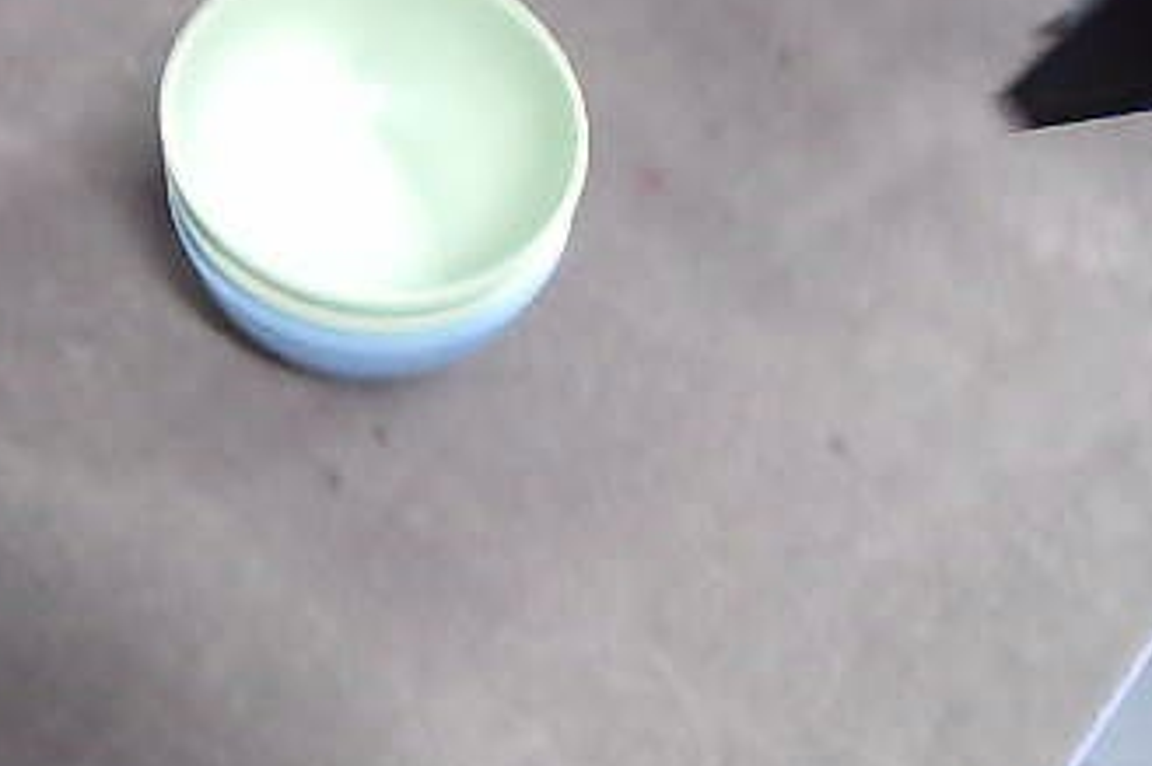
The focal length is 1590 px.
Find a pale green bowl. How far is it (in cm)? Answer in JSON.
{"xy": [376, 127], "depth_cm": 60.4}
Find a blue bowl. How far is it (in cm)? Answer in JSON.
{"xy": [330, 348], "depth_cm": 53.4}
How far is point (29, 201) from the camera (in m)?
0.587
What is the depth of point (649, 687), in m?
0.530
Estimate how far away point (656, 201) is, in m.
0.625
